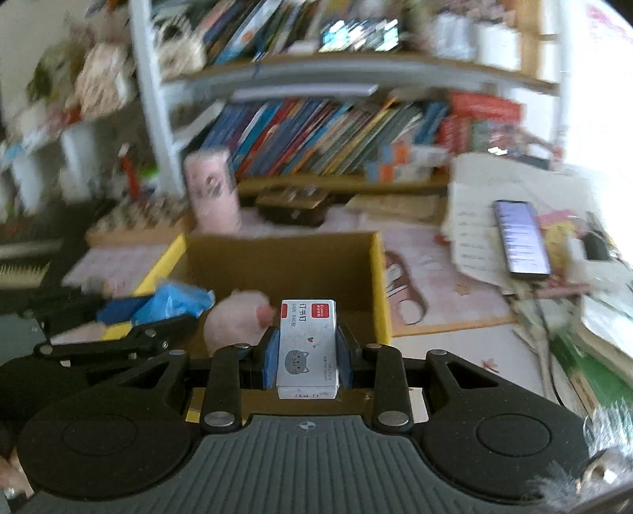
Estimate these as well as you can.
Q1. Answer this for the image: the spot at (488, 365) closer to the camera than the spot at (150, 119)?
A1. Yes.

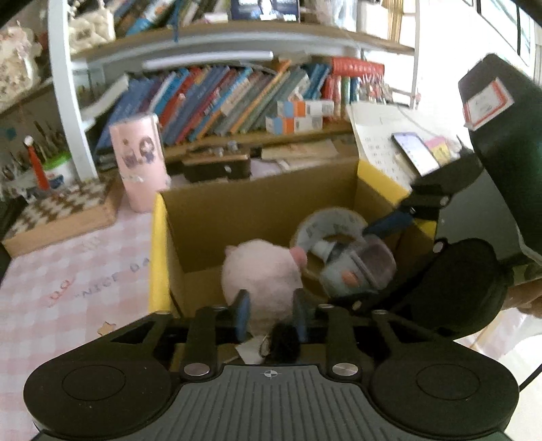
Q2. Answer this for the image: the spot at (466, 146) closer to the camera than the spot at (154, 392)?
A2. No.

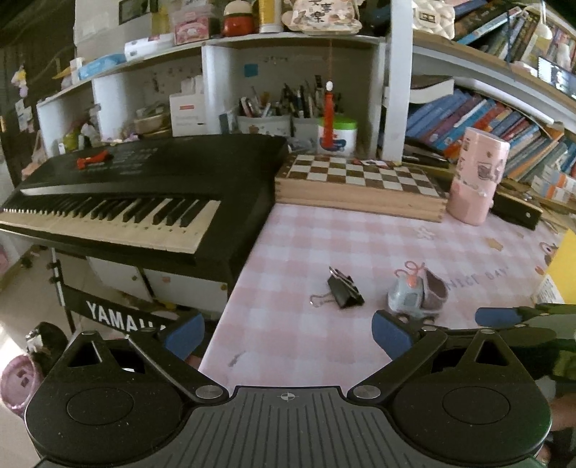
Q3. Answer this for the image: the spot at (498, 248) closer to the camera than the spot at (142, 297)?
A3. Yes.

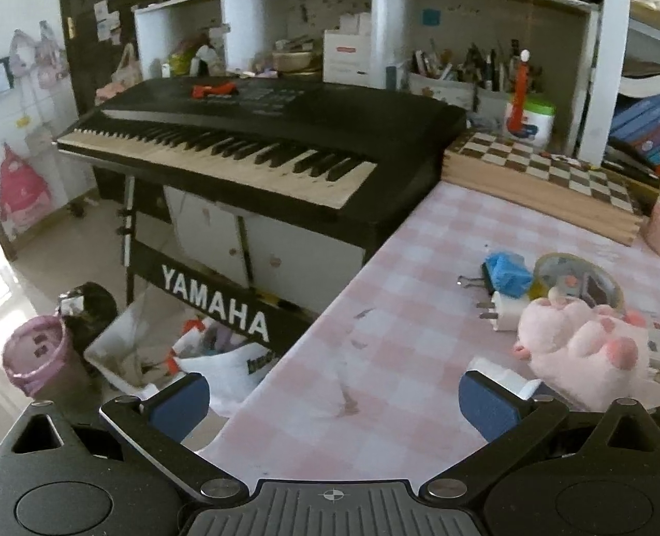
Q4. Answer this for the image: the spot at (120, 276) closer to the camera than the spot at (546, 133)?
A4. No.

